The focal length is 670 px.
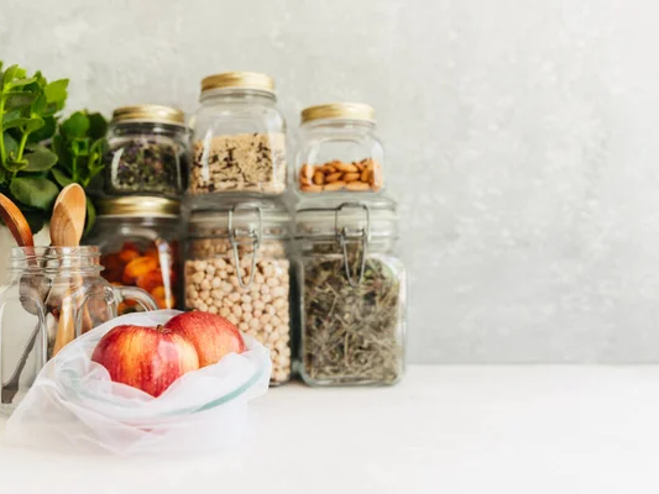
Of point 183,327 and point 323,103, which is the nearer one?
point 183,327

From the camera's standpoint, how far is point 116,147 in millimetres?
988

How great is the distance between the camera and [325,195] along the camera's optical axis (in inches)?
38.7

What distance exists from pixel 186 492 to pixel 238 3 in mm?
819

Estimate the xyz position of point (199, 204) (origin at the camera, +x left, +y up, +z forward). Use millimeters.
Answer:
(191, 63, 991)

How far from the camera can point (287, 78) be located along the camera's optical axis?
1.11 meters

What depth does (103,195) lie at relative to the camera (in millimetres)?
1042

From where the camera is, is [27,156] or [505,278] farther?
[505,278]

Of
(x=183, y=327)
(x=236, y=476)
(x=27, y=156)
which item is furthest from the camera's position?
(x=27, y=156)

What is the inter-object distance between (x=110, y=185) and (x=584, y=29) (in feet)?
2.62

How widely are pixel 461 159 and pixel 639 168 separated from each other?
292 millimetres

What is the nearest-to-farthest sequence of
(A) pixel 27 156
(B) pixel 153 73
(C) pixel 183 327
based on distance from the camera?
(C) pixel 183 327 < (A) pixel 27 156 < (B) pixel 153 73

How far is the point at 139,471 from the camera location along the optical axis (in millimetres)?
618

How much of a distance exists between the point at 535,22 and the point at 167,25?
0.61 meters

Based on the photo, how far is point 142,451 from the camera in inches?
25.7

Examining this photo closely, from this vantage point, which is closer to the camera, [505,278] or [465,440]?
[465,440]

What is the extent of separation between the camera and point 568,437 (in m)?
0.72

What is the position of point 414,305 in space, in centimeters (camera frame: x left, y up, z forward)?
(-14, -10, 112)

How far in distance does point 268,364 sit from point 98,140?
0.48 m

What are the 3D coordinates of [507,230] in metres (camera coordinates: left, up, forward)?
(-0.29, 0.03, 1.12)

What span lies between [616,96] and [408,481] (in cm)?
80

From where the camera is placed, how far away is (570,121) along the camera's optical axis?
3.66 feet

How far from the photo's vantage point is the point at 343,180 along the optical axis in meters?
0.96
